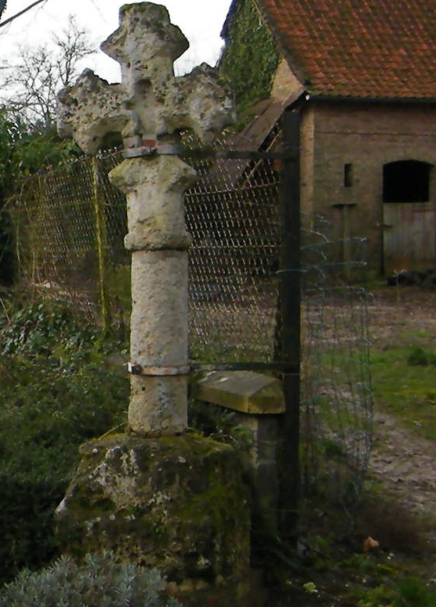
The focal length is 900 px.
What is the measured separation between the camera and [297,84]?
16904 millimetres

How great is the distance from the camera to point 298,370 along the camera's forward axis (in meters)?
4.48

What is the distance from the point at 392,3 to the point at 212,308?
15723 millimetres

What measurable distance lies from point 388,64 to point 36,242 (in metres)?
11.2

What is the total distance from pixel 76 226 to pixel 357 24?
12692 mm

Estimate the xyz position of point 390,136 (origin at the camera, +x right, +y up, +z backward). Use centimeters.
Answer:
(337, 327, -1761)

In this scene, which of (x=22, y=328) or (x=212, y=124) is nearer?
(x=212, y=124)

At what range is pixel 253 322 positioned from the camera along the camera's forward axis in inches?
192

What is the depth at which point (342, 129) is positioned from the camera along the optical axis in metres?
17.2

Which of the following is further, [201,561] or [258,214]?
[258,214]

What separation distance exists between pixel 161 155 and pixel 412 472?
126 inches

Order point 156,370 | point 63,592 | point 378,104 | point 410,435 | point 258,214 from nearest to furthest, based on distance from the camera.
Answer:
point 63,592 → point 156,370 → point 258,214 → point 410,435 → point 378,104

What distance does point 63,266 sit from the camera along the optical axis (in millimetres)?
7908

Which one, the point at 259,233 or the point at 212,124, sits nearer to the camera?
the point at 212,124

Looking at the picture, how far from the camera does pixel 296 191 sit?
14.7 feet

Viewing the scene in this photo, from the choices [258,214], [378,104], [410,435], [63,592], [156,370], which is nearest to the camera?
[63,592]

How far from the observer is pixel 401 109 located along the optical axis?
1753 cm

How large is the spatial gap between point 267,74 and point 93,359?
1291 centimetres

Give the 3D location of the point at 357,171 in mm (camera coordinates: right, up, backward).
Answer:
(2696, 2566, -17413)

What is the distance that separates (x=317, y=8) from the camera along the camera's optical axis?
60.3 feet

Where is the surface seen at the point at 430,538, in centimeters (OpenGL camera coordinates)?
(120, -133, -504)

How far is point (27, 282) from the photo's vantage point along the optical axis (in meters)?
8.78

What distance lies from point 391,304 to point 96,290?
845cm
